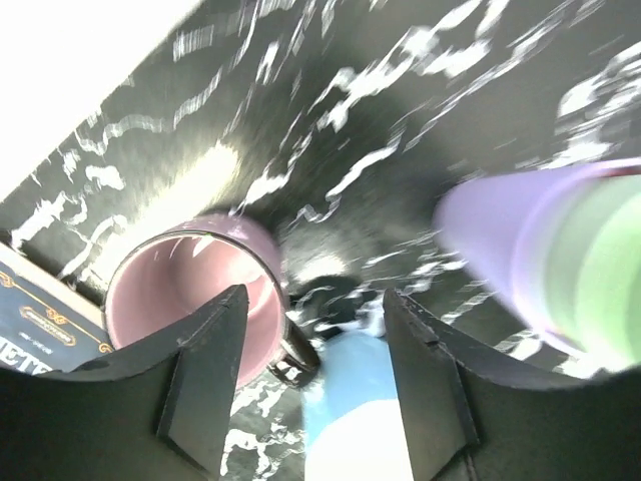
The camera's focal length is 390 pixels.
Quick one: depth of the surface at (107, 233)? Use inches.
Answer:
Roughly 10.5in.
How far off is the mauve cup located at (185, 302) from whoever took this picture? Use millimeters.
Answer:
Roughly 279mm.
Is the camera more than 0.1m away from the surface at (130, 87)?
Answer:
Yes.
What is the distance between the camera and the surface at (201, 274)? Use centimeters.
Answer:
Roughly 27.7cm.
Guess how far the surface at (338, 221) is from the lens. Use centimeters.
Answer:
Roughly 28.0cm.
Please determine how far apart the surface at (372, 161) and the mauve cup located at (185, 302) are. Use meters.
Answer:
Roughly 0.166m.
